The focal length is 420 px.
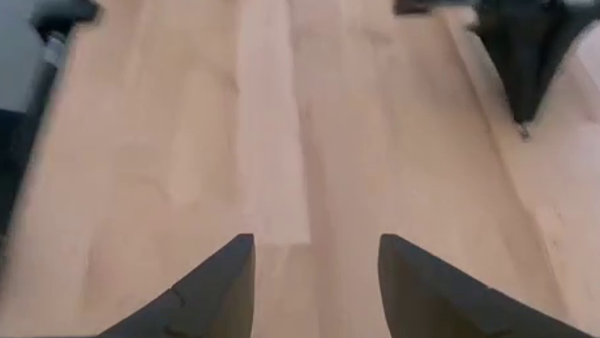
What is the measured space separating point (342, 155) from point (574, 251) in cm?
15.3

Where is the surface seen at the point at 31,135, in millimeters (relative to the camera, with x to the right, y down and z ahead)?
(-206, -26, 315)

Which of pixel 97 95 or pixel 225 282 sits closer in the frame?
pixel 225 282

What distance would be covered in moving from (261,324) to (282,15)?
0.27 m

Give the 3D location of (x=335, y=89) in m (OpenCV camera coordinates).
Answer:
(0.028, -0.062, 0.335)

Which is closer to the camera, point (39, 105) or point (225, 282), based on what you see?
point (225, 282)

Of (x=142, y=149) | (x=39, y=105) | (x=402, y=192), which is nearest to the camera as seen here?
(x=402, y=192)

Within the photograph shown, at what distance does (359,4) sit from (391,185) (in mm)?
196

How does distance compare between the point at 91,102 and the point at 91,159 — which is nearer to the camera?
the point at 91,159

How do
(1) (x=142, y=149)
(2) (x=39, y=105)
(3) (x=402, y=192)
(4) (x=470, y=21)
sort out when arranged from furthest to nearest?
(4) (x=470, y=21), (2) (x=39, y=105), (1) (x=142, y=149), (3) (x=402, y=192)

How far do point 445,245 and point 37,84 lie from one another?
34.3cm

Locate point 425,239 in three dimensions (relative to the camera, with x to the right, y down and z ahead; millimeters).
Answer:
(77, 44, 264)

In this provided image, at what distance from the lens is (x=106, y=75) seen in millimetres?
349

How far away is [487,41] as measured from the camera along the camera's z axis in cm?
31.3

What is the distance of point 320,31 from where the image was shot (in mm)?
373

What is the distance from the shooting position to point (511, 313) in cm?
6.7

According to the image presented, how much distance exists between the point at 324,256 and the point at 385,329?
5.4cm

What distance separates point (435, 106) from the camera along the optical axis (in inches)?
12.77

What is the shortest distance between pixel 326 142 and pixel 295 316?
125 mm

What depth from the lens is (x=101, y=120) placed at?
1.053 ft

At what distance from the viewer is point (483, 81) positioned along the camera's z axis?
0.34 metres

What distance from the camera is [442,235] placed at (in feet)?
0.87

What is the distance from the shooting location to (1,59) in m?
0.37
